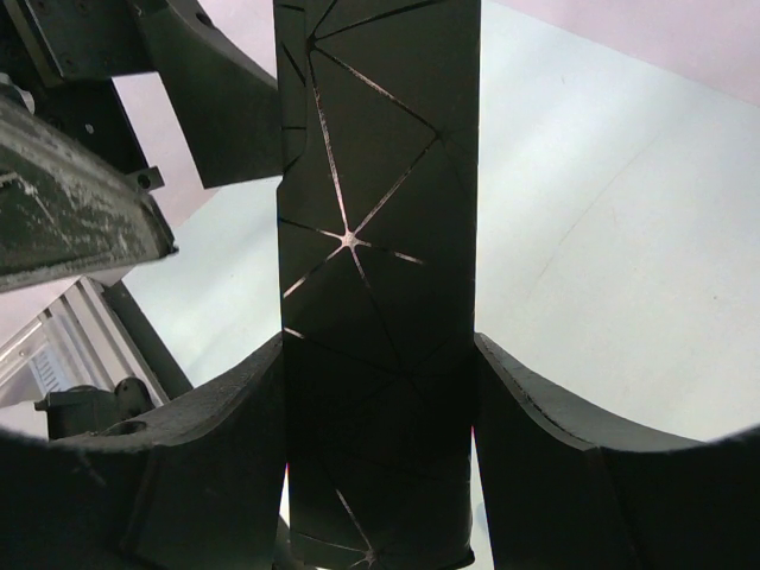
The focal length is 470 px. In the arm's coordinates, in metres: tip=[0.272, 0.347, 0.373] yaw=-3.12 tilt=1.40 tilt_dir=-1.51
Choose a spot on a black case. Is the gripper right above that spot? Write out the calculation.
Black case: at (380, 238)
Where the gripper would land: (381, 340)
Gap right in the picture: about 0.011 m
Gap up in the picture: about 0.013 m
Picture right, in the arm's axes = (cos(yaw), sin(yaw)) = (cos(-3.12), sin(-3.12)) = (-1.000, -0.022)
Picture up, in the arm's axes = (-sin(yaw), cos(yaw)) = (0.022, -1.000)
Move = gap right * picture right + gap up * picture up = 0.011 * (-1.000, -0.022) + 0.013 * (0.022, -1.000) = (-0.011, -0.013) m
Target = tip + move = (0.272, 0.347) + (-0.011, -0.013) = (0.261, 0.334) m
Length of the move = sqrt((-0.011)^2 + (-0.013)^2) = 0.017 m
Lined up (within 0.02 m)? 0.017 < 0.02, so yes
